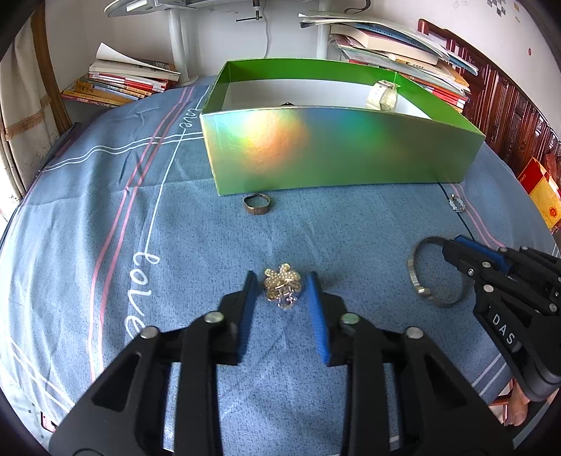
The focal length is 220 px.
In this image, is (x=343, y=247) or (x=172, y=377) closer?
(x=172, y=377)

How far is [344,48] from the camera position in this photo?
0.284 m

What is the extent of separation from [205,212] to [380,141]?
0.146 m

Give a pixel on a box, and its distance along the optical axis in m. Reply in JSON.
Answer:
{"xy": [336, 150], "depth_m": 0.147}

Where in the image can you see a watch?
(383, 95)

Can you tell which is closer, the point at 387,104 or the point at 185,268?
the point at 185,268

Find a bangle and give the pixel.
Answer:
[433,272]

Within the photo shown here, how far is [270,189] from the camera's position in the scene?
17.2 cm

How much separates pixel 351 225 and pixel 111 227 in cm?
20.6

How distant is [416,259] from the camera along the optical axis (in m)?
0.139

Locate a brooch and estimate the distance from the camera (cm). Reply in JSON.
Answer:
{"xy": [281, 286], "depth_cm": 12.0}

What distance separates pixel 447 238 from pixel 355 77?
26.8 cm

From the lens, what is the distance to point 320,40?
357 mm

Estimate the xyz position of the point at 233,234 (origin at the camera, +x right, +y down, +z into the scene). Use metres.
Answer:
(-0.034, 0.005, 0.151)

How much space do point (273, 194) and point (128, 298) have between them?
0.138 meters

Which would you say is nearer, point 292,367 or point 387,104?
point 292,367

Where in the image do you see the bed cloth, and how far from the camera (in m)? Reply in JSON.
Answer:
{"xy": [196, 245], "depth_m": 0.145}

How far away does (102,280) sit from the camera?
121 mm

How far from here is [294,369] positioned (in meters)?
0.099

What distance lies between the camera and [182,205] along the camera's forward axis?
167 millimetres

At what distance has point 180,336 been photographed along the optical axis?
0.067 m

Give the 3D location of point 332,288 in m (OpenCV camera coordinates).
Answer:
(0.032, 0.038, 0.128)

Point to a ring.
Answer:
(258, 204)
